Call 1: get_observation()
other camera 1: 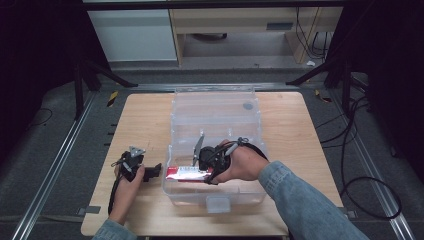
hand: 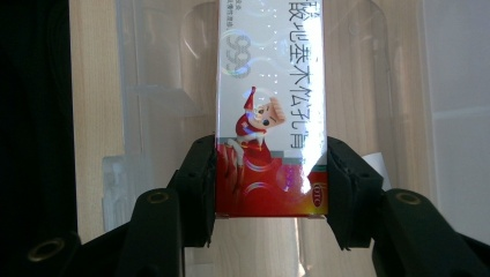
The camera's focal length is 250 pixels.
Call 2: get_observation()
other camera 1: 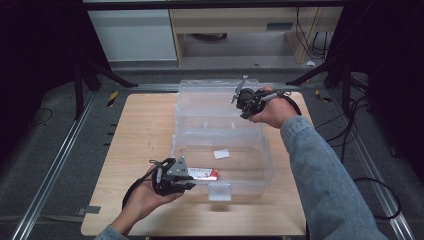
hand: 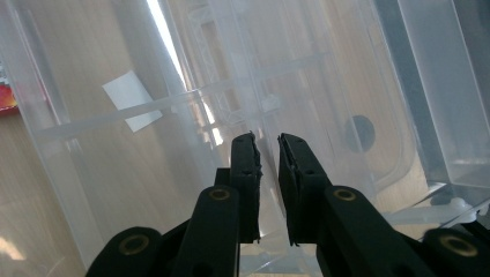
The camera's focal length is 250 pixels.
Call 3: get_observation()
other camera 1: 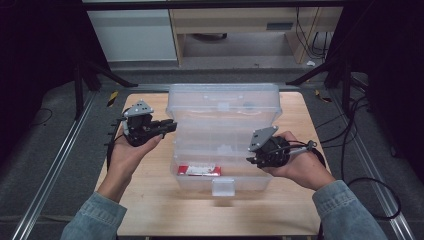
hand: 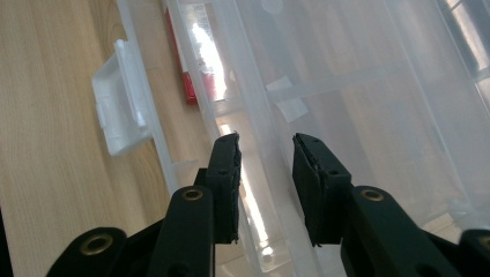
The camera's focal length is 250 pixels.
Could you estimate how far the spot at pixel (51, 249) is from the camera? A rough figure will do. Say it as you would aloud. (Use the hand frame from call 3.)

Twenty-one centimetres

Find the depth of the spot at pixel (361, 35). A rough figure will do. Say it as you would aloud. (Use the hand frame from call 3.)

Twenty-three centimetres

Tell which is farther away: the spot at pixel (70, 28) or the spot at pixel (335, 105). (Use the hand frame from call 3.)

The spot at pixel (70, 28)

